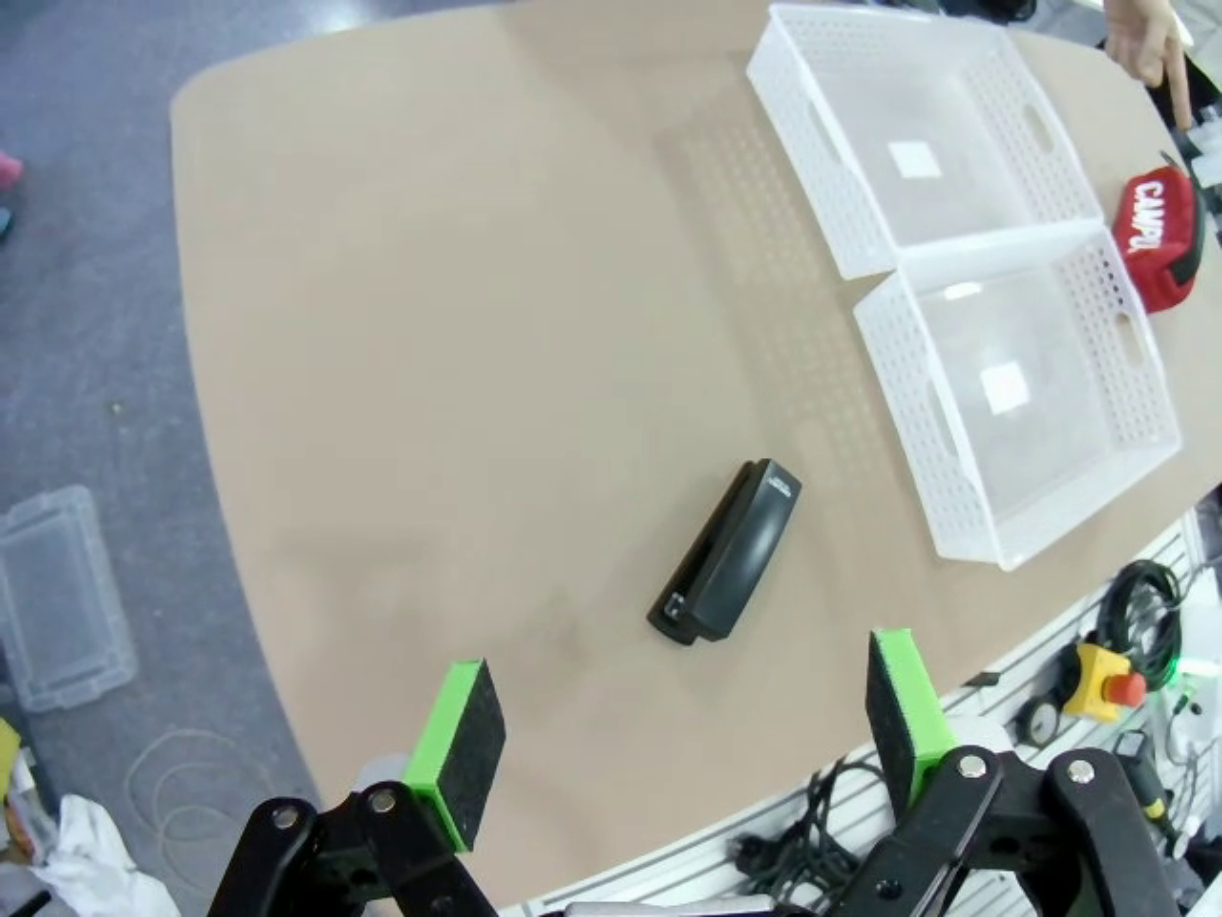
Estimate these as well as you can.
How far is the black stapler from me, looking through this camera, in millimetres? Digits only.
370
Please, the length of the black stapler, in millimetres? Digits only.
119
